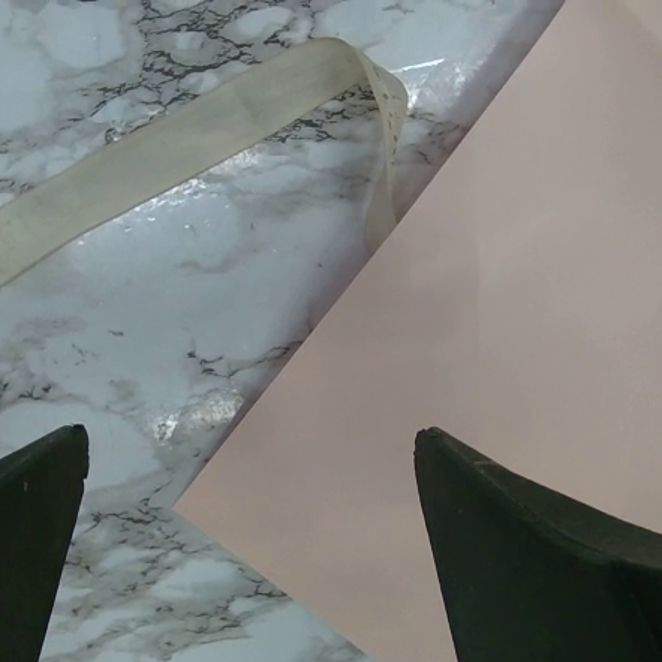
- how far is the cream ribbon at pixel x=90, y=187 off the gripper centerline, left or right? Roughly is fine.
- 7 cm to the left or so.
- how far is the flat pale pink paper at pixel x=539, y=300 off the gripper centerline, left or right? Roughly is fine.
- 12 cm to the right or so.
